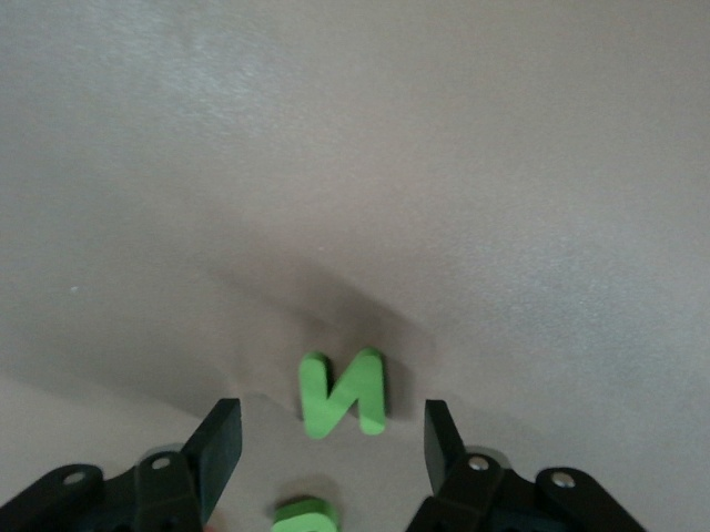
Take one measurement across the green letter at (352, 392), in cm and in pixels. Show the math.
Real size ≈ 2.9 cm
Edge pixels: (302, 396), (383, 390)
Size in the image = √((383 − 302)² + (396 − 390)²) = 81 px
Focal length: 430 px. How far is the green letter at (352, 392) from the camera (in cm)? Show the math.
Depth = focal length × real size / size in the image = 430 × 2.9 / 81 = 15.4 cm
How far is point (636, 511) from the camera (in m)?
0.180
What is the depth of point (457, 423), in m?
0.169
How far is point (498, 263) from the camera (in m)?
0.156
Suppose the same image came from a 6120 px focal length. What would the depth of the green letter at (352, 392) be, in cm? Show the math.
Depth = focal length × real size / size in the image = 6120 × 2.9 / 81 = 219.1 cm
